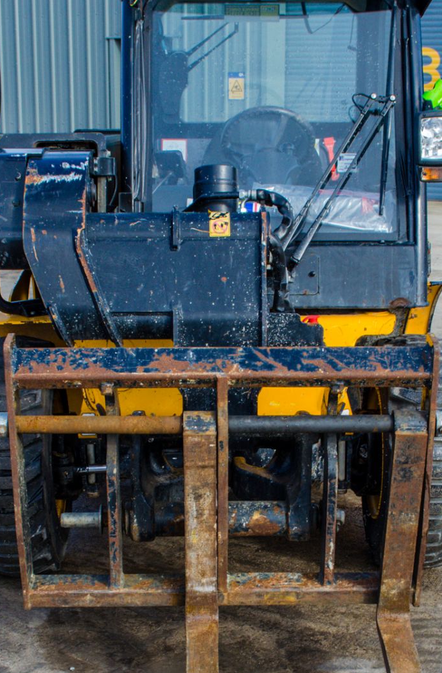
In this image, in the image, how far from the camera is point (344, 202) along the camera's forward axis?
425 centimetres

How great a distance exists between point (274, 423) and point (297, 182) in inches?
52.2

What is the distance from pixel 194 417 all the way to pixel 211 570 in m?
0.49

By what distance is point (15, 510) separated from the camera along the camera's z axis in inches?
130

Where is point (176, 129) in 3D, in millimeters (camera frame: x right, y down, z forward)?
(-176, -824, 4422)

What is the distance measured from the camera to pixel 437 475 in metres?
3.81

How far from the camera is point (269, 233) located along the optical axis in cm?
369

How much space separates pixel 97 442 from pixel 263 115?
1.51 meters

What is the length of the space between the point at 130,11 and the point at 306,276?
1301 mm

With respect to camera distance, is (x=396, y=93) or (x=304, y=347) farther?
(x=396, y=93)

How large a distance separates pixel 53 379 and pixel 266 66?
6.13 ft

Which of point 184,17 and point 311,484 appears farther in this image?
point 184,17

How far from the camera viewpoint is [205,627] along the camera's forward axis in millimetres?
3320

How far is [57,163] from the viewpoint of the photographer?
12.2ft

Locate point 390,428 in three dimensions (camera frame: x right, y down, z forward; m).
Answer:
(0.52, 0.28, 3.32)

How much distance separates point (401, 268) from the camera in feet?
13.5

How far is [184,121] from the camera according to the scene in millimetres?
4428

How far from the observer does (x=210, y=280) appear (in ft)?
11.6

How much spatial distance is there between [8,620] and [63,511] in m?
0.47

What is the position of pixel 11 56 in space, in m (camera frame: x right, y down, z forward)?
(-3.76, -5.03, 19.94)

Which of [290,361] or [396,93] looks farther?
[396,93]
